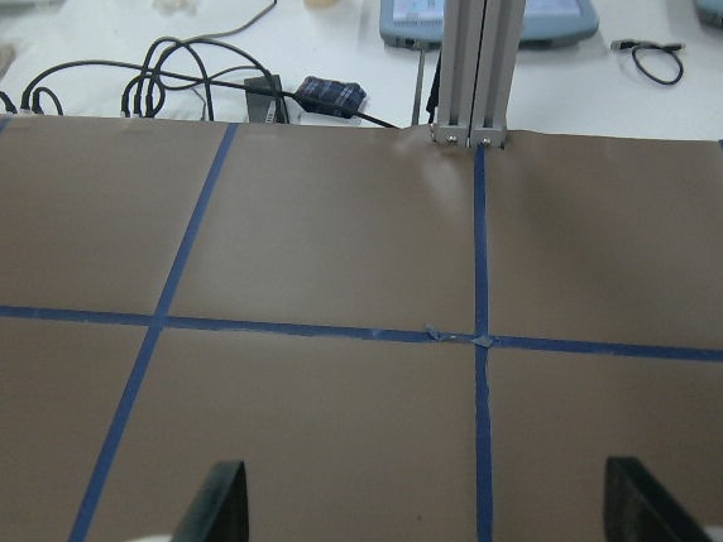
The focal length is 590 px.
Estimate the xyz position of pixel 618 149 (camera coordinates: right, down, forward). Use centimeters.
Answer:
(24.4, -11.5, 55.0)

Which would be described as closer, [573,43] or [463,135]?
[463,135]

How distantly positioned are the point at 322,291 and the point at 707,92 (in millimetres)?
574

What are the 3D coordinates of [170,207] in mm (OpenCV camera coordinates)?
(-171, -57, 528)

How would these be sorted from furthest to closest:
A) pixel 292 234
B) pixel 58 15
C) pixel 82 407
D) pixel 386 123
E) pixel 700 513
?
pixel 58 15, pixel 386 123, pixel 292 234, pixel 82 407, pixel 700 513

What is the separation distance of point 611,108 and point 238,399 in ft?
1.855

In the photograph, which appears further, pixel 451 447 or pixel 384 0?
pixel 384 0

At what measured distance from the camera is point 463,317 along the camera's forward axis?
444 millimetres

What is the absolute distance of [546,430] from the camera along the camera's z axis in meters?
0.388

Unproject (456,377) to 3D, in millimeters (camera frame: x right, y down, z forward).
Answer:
(67, 75, 414)

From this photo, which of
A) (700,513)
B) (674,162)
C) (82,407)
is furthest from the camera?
(674,162)

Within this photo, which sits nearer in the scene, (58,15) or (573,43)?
(573,43)

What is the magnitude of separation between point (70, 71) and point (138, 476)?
23.82 inches

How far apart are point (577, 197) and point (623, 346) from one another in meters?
0.151

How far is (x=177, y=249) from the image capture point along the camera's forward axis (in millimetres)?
498

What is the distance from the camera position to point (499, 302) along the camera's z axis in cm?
45.0

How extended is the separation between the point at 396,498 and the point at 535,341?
5.98 inches

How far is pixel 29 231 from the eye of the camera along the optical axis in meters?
0.517

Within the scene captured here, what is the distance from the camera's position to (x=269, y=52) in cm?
80.2

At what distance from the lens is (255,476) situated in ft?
1.243

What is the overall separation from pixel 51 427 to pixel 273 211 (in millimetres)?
237

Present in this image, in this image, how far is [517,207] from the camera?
509mm

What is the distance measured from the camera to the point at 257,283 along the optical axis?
472mm
